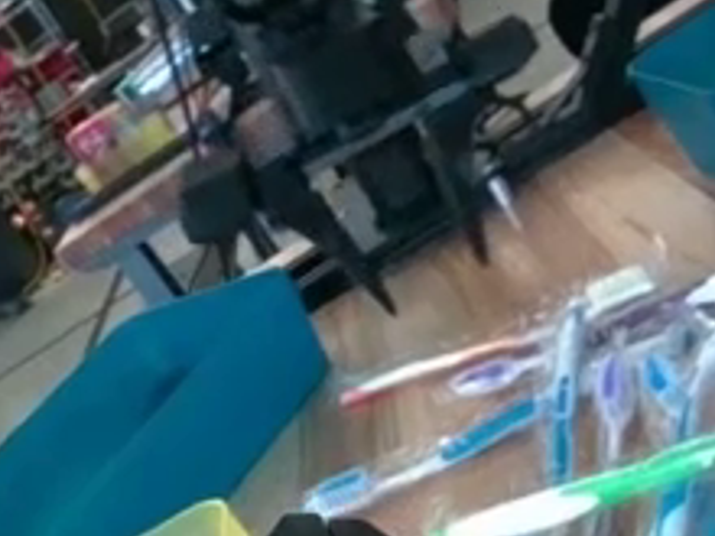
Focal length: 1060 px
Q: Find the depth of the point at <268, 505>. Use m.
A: Close to 0.575 m.
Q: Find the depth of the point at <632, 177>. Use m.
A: Close to 0.686 m.
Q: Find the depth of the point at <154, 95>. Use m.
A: Close to 2.379 m.
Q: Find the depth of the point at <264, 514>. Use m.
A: Close to 0.566 m.
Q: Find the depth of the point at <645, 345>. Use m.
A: Close to 0.482 m.
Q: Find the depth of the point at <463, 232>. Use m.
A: Close to 0.761 m.
